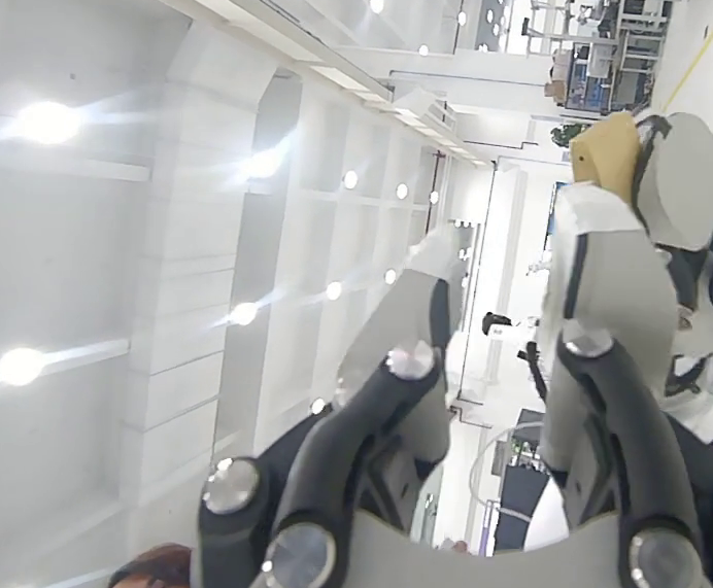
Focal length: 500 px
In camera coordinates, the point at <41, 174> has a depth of 3517 millimeters.
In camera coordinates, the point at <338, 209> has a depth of 6298 millimeters.
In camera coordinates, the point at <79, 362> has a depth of 4076 millimeters.
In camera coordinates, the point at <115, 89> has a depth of 3766 millimeters.
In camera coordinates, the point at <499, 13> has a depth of 6355 millimeters.
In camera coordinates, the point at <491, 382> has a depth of 6932 millimeters.
